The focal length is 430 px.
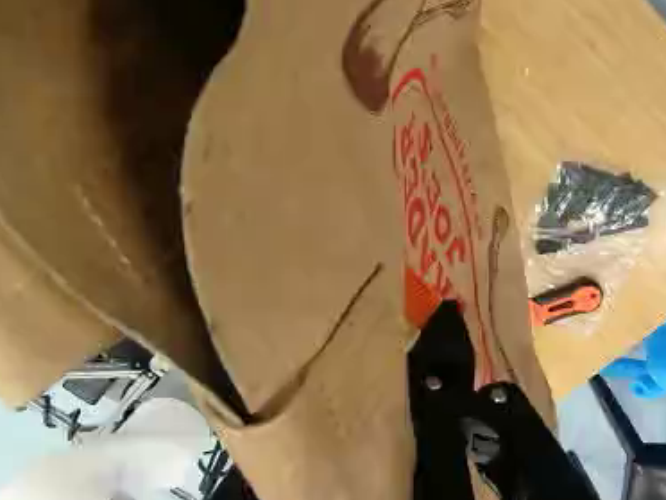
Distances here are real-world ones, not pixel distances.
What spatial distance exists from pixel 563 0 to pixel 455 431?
0.52 m

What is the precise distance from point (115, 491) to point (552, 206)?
643 mm

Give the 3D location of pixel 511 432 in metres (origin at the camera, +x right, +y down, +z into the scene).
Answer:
(0.047, 0.049, 0.112)

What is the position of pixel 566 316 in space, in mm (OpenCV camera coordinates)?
(331, 95, 575)

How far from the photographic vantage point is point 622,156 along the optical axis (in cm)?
48.7

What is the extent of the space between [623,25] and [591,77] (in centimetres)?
6.6

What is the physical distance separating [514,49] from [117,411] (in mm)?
1067

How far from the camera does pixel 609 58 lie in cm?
44.7

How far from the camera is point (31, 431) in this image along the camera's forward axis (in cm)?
204.5

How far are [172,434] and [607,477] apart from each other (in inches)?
65.52

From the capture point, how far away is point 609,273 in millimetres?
546

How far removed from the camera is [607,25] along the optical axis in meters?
0.43

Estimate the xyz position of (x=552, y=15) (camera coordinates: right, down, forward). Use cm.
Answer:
(25.2, -27.2, 44.3)

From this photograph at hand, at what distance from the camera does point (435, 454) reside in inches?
4.31

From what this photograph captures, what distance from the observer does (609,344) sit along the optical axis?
58.8cm

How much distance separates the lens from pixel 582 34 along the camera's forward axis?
44.4 cm

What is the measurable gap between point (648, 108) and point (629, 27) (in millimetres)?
100

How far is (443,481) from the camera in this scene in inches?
4.05
